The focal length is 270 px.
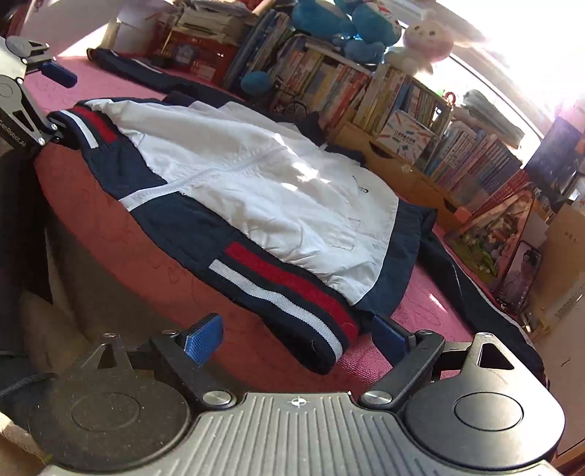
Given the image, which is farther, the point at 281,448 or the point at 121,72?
the point at 121,72

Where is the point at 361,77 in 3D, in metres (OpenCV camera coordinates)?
(0.159, -0.441, 0.583)

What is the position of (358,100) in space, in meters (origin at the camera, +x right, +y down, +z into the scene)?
(0.162, -0.409, 0.652)

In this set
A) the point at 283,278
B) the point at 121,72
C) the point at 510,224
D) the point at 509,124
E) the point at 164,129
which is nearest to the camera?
the point at 283,278

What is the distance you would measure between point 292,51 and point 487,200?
2.226 feet

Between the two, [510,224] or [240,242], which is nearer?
[240,242]

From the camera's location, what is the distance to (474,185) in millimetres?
625

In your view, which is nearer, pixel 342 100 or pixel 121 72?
pixel 121 72

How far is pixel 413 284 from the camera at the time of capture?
0.316 meters

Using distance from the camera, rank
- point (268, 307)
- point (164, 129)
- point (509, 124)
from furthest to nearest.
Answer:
point (509, 124) → point (164, 129) → point (268, 307)

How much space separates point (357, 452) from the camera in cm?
4.0

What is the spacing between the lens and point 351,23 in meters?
0.544

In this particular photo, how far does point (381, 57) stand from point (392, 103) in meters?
0.142

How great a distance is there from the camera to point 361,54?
58.5 cm

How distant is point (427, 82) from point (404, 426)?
823mm

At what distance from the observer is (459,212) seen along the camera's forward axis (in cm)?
59.0

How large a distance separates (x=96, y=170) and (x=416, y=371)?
23.9 cm

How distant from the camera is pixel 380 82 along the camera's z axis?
62.5 centimetres

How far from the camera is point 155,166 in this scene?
204mm

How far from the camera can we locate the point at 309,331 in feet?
0.524

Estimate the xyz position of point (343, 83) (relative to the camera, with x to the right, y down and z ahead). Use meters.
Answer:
(0.120, -0.448, 0.628)

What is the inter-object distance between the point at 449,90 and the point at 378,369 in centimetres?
81.3

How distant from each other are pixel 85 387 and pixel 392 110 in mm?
796
